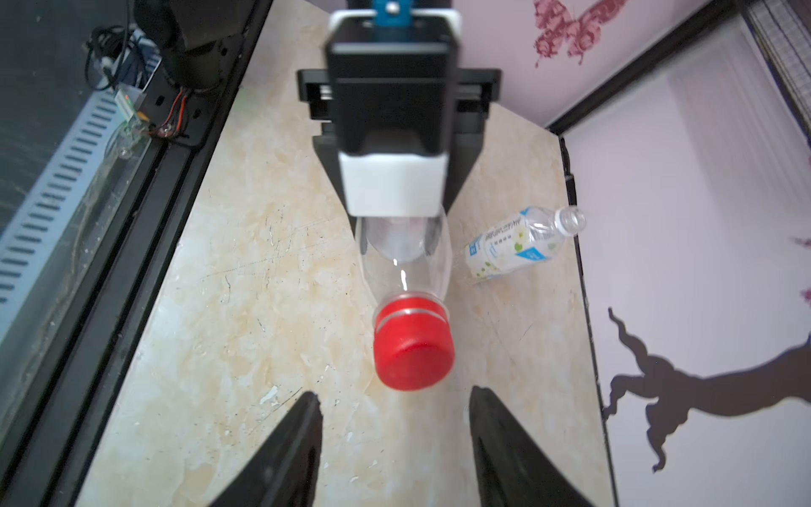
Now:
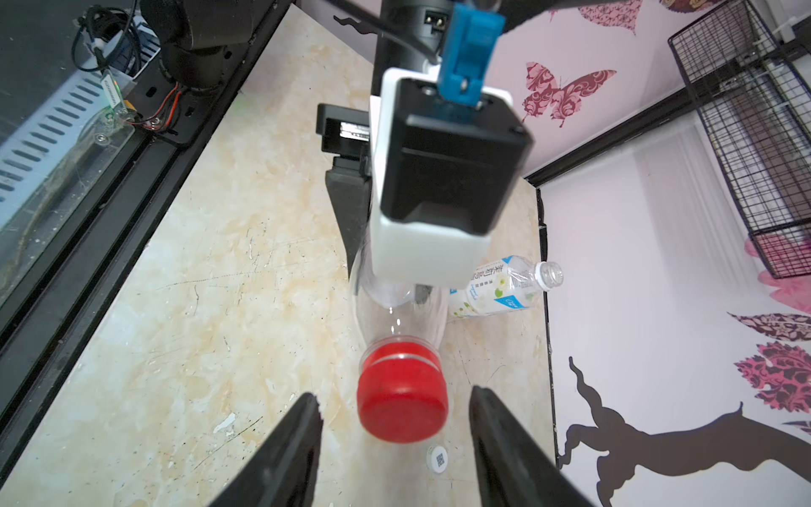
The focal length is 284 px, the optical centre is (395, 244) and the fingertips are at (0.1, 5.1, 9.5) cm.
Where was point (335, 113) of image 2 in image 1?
[312, 77]
